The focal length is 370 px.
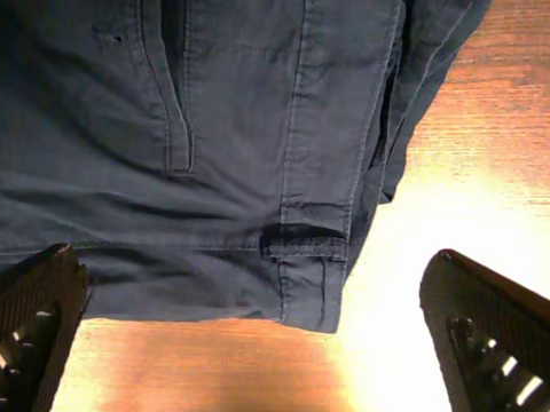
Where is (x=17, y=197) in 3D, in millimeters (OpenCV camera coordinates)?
(-180, -6, 247)

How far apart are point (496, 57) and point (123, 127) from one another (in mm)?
240

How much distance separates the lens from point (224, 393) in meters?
0.28

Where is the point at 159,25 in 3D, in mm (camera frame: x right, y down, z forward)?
(-68, -106, 213)

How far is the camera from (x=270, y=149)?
0.25m

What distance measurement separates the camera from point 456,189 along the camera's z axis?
25.0 centimetres

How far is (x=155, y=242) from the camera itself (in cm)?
25.8

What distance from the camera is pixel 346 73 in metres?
0.23

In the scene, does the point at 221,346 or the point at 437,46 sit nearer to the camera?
the point at 437,46

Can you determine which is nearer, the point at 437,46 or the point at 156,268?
the point at 437,46

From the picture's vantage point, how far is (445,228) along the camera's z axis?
255 millimetres

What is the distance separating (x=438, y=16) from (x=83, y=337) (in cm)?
31.9

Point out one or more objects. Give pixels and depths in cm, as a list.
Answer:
- garment (187, 149): 24.6 cm

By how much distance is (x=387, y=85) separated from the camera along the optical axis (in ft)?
0.76

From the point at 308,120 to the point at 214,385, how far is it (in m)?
0.20

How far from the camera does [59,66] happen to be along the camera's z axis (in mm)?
223

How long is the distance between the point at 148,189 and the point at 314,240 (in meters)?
0.12
